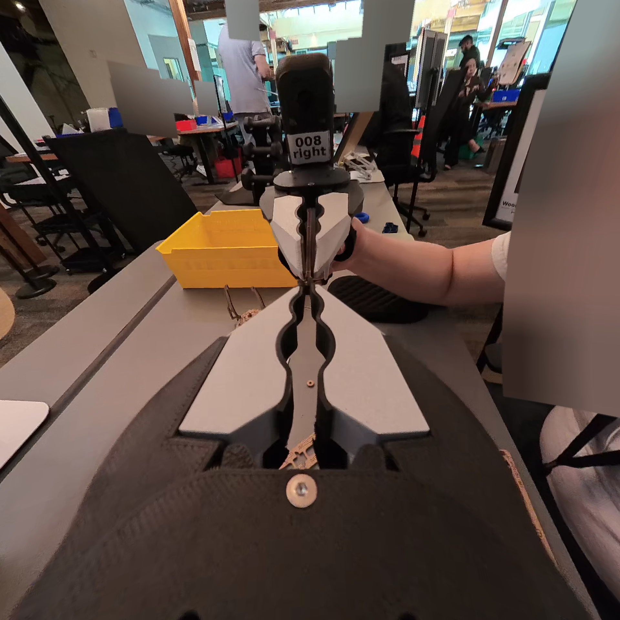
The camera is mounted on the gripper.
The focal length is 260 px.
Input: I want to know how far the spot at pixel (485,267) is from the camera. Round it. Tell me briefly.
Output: The depth is 39 centimeters.
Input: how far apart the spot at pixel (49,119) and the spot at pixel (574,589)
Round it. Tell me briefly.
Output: 796 centimeters
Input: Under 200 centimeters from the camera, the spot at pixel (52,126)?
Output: No
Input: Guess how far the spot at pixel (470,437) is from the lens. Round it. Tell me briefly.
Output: It's about 6 centimeters away.
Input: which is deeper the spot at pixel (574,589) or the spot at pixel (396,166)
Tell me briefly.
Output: I'd go with the spot at pixel (396,166).
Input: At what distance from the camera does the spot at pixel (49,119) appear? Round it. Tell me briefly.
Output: About 493 centimeters from the camera.
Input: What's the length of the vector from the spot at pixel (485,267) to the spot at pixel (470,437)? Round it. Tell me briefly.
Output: Just about 40 centimeters.
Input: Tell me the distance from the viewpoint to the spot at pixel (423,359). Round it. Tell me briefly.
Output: It's about 39 centimeters away.
